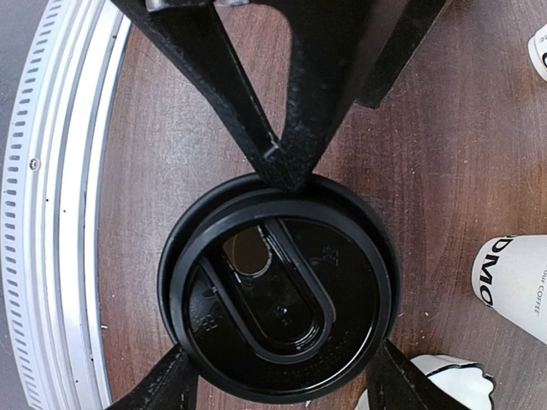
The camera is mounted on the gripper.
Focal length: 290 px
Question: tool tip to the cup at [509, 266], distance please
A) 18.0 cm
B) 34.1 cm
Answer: A)

